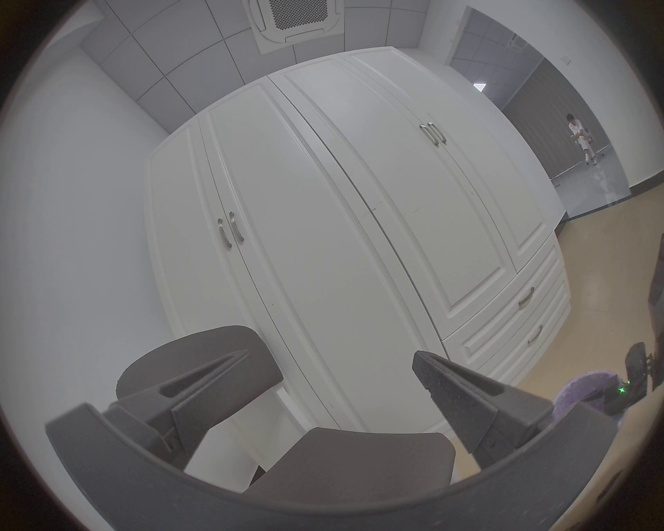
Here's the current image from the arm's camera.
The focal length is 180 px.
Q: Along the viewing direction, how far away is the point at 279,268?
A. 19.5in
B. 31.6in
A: A. 19.5in
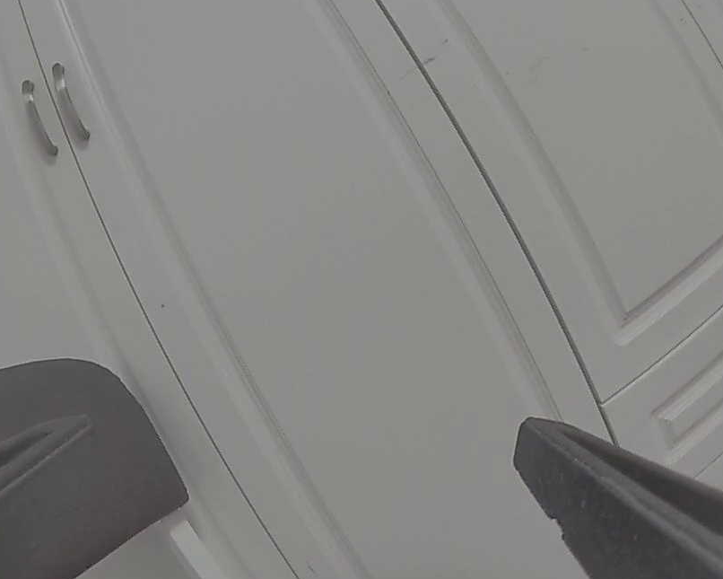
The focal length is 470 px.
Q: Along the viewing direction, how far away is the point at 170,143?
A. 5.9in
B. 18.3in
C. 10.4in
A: B. 18.3in
